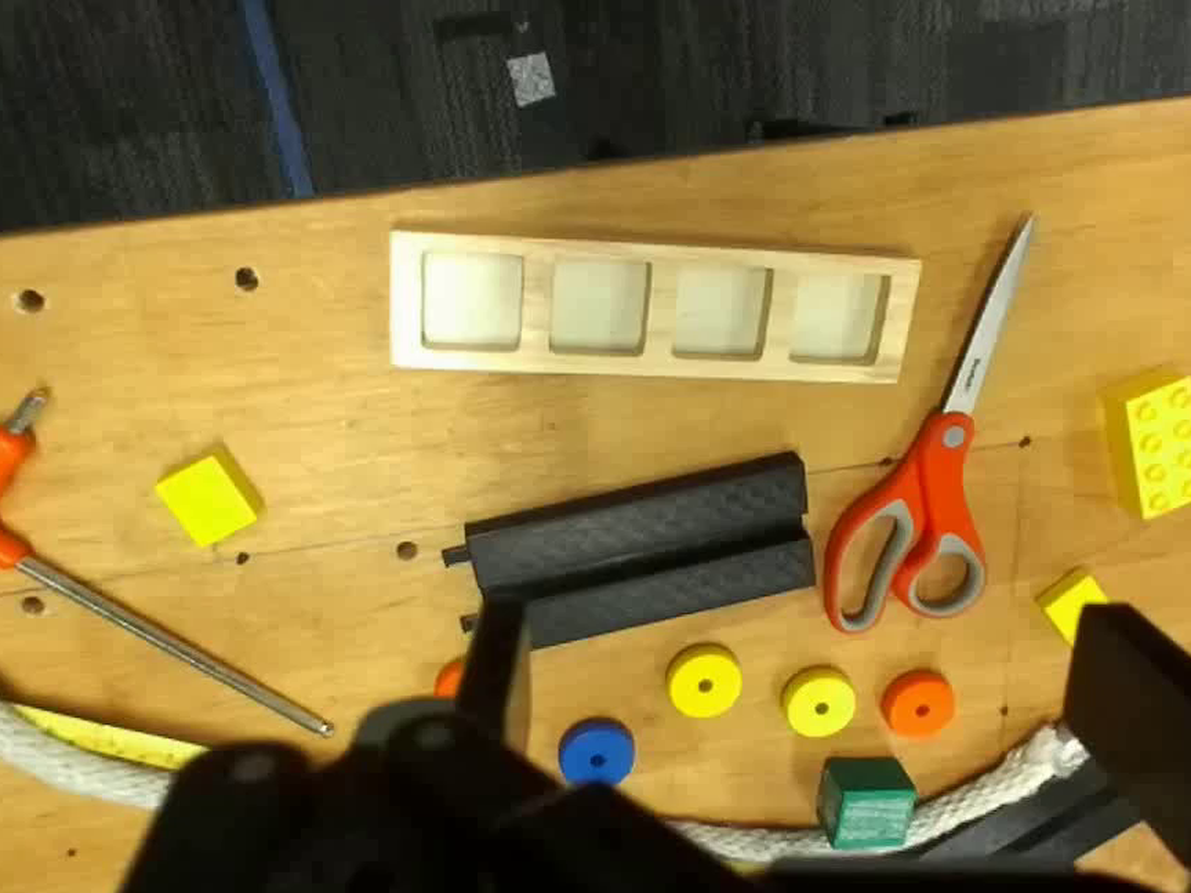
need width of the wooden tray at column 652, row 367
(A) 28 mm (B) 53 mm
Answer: B
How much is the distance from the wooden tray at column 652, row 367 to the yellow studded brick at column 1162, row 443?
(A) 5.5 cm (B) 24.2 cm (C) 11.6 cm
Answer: B
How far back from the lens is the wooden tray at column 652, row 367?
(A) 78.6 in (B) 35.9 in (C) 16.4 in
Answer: C
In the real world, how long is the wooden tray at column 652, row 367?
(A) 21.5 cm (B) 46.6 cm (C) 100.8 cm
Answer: A
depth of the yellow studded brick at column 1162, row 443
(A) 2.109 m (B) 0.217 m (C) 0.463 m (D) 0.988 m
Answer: C
